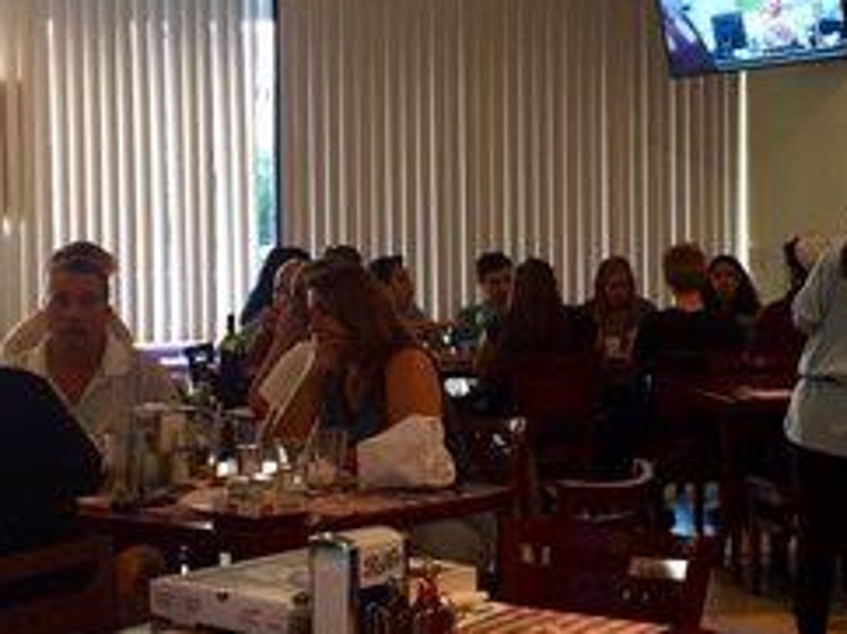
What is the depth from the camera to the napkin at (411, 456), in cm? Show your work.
Edge pixels: (354, 458), (452, 458)
Actual size parallel to the image plane ≈ 23.9 cm
Size in the image = 452 - 354 = 98 px
Focal length ≈ 1800 px
Depth = focal length · actual size / size in the image = 1800 · 23.9 / 98 = 439.0 cm
